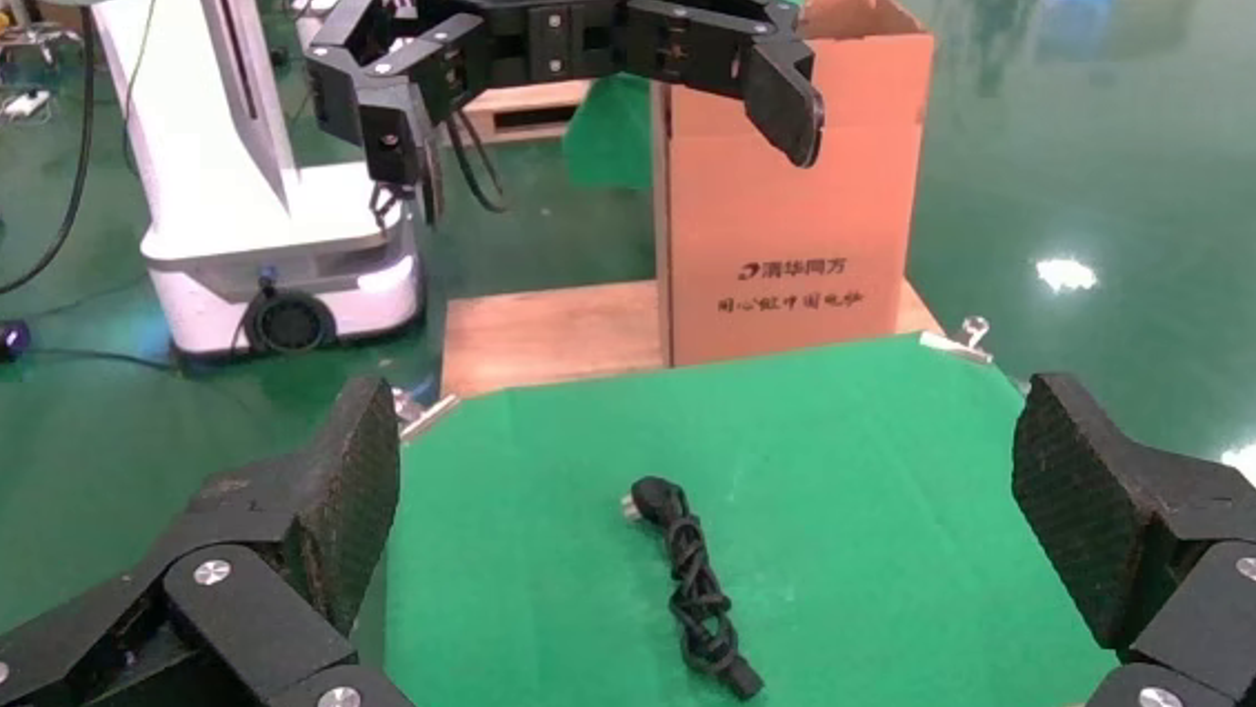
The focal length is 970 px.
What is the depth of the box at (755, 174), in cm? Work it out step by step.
Real span ≈ 40.3 cm
Edge pixels: (654, 178), (916, 170)
Apparent span = √((916 − 654)² + (178 − 170)²) = 262 px
Depth = focal length × real span / apparent span = 970 × 40.3 / 262 = 149.2 cm
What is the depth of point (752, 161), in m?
1.458
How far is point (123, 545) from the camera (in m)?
1.774
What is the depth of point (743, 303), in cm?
161.6
